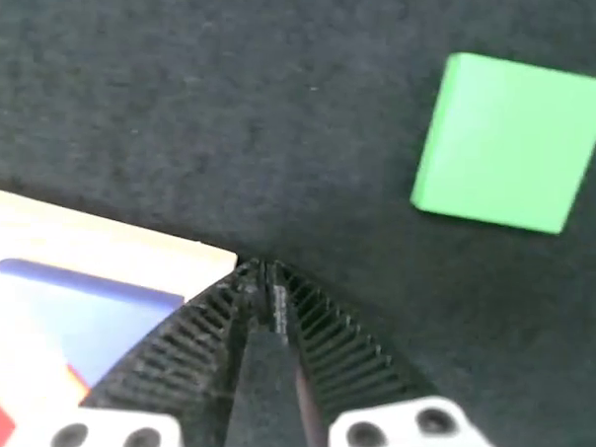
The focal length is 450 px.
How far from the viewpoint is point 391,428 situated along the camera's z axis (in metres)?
0.075

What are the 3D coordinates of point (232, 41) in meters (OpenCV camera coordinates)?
(-0.015, -0.042, 0.104)

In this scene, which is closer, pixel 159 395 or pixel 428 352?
pixel 159 395

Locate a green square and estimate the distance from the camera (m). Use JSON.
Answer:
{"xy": [506, 145], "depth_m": 0.102}

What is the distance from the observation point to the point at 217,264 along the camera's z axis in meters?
0.118

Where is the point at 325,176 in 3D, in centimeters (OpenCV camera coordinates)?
(0.7, -1.2, 11.4)

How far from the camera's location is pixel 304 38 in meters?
0.104

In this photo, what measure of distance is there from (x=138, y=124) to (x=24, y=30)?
0.107 ft

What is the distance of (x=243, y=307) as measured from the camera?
112 millimetres

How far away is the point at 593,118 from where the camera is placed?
0.101 meters

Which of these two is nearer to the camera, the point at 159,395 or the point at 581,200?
the point at 159,395

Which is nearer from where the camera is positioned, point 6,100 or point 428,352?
point 6,100

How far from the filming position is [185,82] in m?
0.107

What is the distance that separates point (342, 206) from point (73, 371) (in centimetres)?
8.6

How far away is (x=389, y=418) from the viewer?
3.02 inches

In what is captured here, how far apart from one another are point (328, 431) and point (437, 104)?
3.04 inches

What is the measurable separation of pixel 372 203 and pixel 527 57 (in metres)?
0.050

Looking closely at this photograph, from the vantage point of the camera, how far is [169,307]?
0.116 meters
